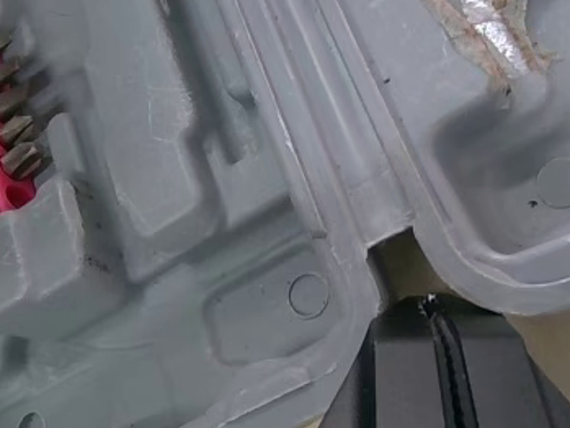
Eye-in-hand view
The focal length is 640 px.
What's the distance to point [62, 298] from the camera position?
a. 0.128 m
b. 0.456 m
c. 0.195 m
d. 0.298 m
a.
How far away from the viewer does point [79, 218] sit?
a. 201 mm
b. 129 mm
b.
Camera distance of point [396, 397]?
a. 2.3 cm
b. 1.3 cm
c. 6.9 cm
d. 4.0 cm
c.
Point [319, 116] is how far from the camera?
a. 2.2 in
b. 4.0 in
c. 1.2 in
b.
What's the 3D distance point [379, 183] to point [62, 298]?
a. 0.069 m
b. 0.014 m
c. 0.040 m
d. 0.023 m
a.
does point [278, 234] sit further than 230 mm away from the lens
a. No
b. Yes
a.
